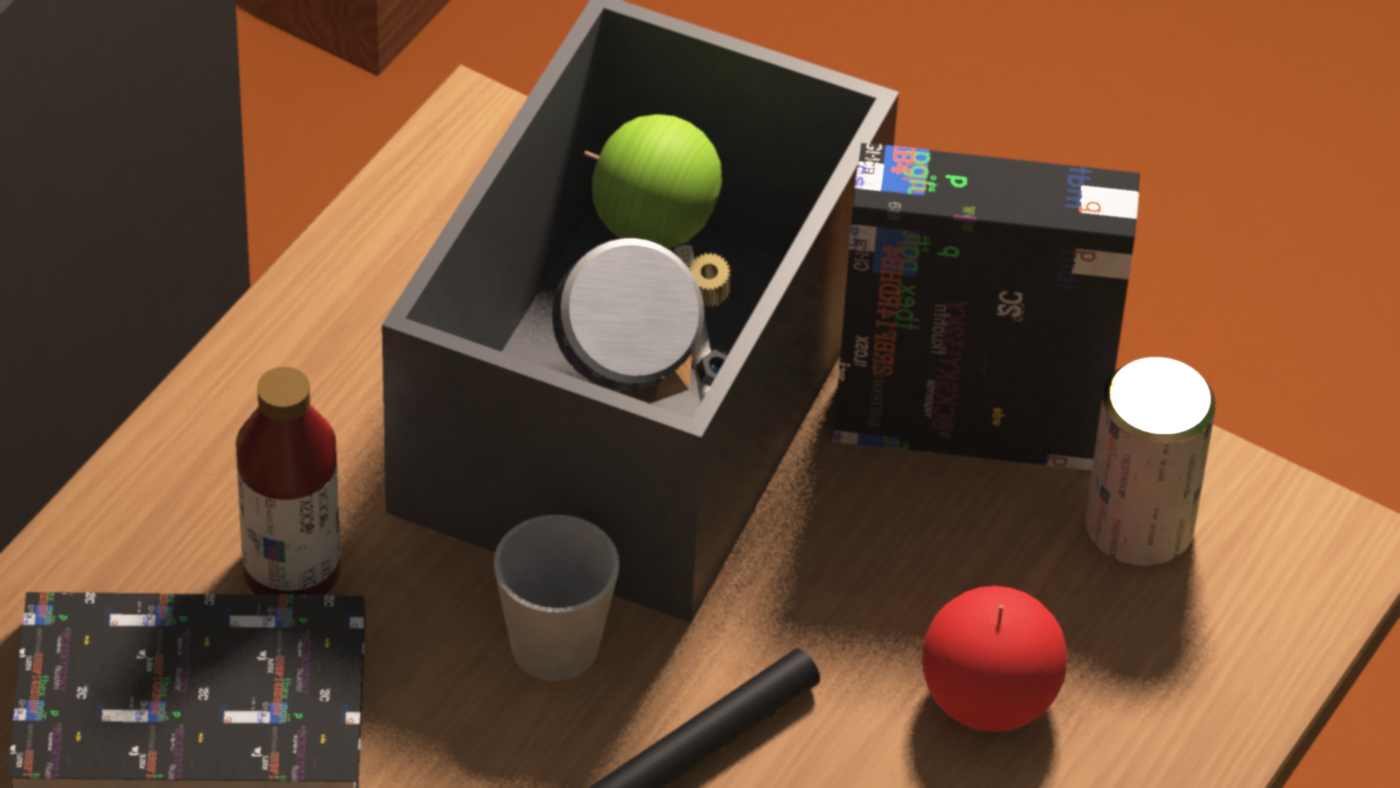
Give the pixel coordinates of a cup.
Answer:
(556, 593)

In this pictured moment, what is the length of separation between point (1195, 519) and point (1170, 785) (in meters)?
0.182

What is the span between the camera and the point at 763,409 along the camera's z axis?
9.645 feet

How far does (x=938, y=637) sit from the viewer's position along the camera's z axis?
2.866m

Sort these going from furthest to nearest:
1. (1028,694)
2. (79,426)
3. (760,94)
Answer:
(79,426), (760,94), (1028,694)

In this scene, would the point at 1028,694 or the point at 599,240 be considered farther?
the point at 599,240

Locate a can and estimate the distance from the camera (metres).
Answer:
(627, 314), 2.889 metres

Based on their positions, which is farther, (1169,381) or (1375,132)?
(1375,132)

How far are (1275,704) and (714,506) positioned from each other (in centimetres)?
34.9

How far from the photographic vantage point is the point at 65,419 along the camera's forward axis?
11.157 feet

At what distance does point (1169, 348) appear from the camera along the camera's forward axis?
14.014ft

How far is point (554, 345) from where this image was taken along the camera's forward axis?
10.109ft

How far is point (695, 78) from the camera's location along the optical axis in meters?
3.051

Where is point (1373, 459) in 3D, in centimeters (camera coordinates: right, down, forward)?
(56.6, 5.5, 419.8)

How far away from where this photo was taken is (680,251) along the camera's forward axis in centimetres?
300.9

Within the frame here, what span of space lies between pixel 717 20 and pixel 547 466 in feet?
5.461

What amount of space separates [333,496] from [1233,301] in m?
1.571

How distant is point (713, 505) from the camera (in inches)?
114.19

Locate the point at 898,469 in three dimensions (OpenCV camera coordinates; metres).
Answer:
(0.120, 0.046, 3.029)
